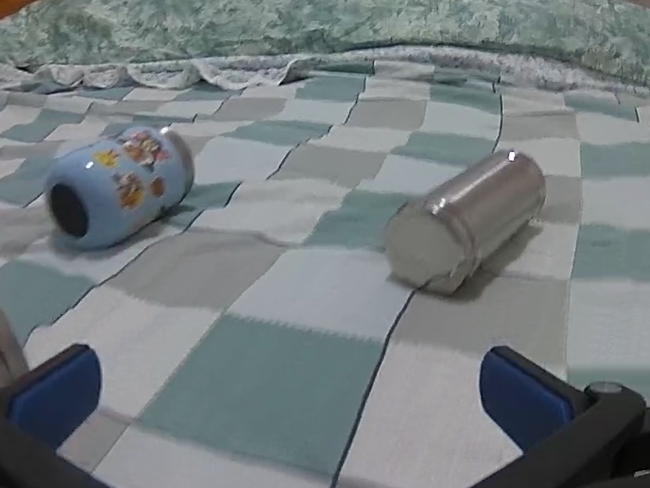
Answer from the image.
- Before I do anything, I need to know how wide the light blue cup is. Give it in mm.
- Somewhere near 79 millimeters.
